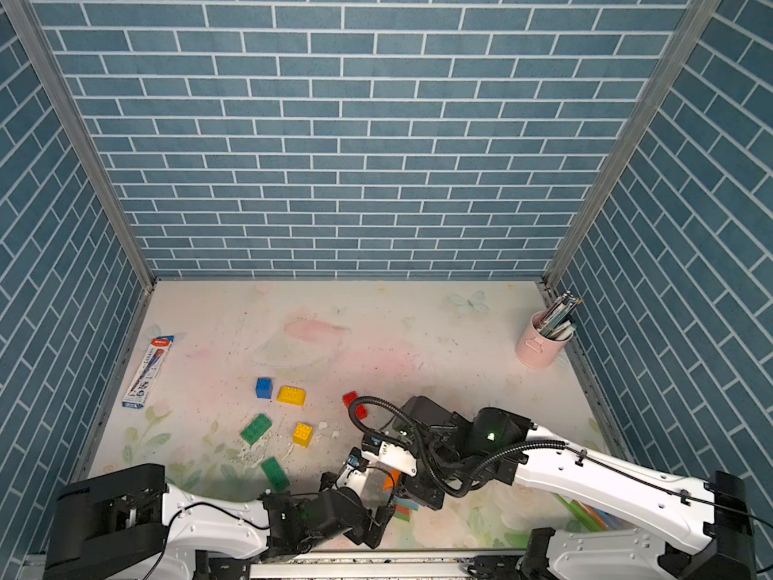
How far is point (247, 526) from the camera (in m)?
0.551
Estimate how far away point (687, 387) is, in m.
0.797
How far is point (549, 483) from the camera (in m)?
0.487
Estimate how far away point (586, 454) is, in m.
0.468
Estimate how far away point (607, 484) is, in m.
0.457
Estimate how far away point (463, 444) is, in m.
0.560
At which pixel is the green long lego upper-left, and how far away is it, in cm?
(255, 429), 92.8 cm
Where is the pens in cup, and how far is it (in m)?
(557, 323), 0.987 m
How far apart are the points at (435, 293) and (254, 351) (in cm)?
53.8
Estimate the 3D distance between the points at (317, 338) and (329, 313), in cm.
8.6
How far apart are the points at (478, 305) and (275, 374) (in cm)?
59.9
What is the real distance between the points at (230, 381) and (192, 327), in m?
0.204
